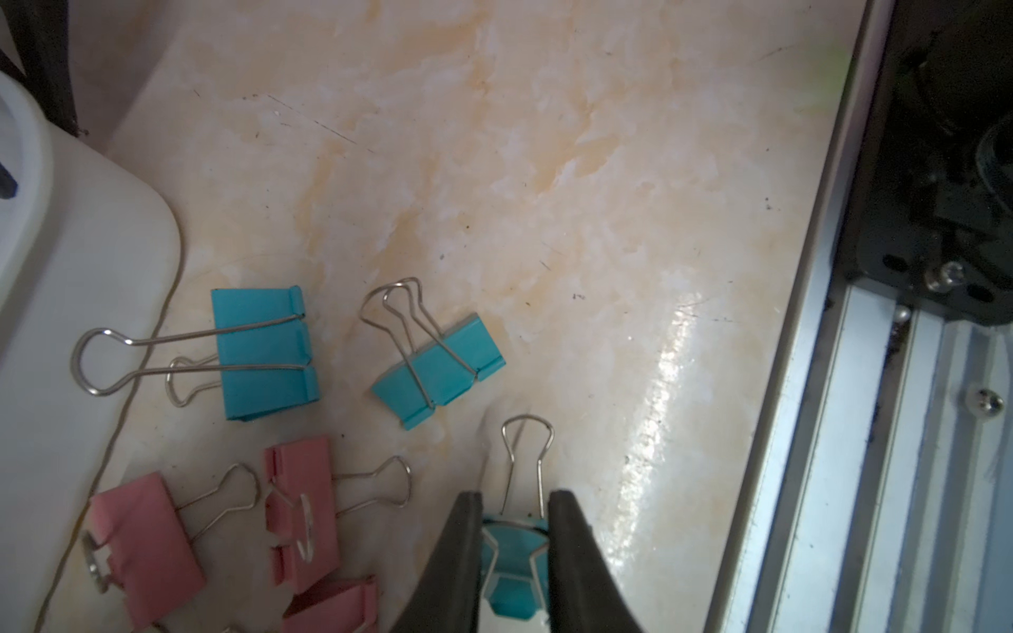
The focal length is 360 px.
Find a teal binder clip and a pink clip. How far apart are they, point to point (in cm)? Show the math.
Teal binder clip: pixel (438, 372), depth ≈ 14.8 cm
Pink clip: pixel (335, 607), depth ≈ 13.4 cm
Difference across the image ≈ 8.9 cm
Depth difference = 14.8 − 13.4 = 1.4 cm
Straight-line distance = √(difference across the image² + depth difference²) = √(8.9² + 1.4²) = 9.0 cm
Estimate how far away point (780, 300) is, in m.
0.164
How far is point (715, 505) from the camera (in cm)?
15.0
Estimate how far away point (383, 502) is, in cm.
15.3
